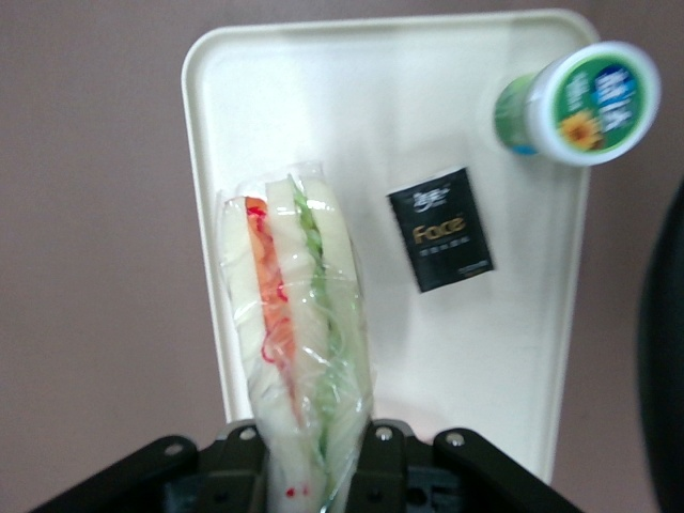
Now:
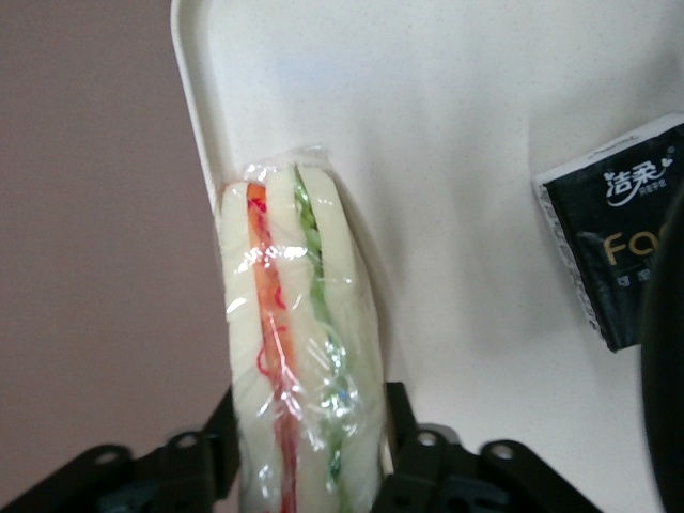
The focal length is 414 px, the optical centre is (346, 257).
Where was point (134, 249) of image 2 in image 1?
[137, 210]
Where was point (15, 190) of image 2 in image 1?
[56, 162]
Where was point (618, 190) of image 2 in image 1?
[419, 203]
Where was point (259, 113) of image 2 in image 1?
[230, 134]
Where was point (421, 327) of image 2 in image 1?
hidden
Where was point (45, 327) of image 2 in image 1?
[65, 258]
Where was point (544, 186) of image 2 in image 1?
[386, 196]
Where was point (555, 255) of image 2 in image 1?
[400, 237]
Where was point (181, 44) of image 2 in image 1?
[186, 88]
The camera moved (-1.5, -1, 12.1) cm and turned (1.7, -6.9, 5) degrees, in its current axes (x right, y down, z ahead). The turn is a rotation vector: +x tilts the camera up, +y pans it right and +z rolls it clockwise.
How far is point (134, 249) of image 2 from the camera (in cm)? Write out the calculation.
In image 1: (137, 210)
Lens distortion: small
Corrected for the turn = (137, 210) rotated by (-1.7, 6.9, -5) degrees = (194, 240)
Parallax in x = 194 - 134 = 60 px
Pixels from centre = 194 - 346 = -152 px
Depth = (focal length * move right - pixels from centre * move ahead) / parallax = (414 * (-1.5) - (-152) * 12.1) / 60 = (-621 - (-1839.2)) / 60 = 1218.2 / 60 = 20.3 cm
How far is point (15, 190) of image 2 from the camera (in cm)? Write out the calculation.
In image 1: (56, 162)
Lens distortion: small
Corrected for the turn = (56, 162) rotated by (-1.7, 6.9, -5) degrees = (120, 203)
Parallax in x = 120 - 15 = 105 px
Pixels from centre = 120 - 346 = -226 px
Depth = (focal length * move right - pixels from centre * move ahead) / parallax = (414 * (-1.5) - (-226) * 12.1) / 105 = (-621 - (-2734.6)) / 105 = 2113.6 / 105 = 20.1 cm
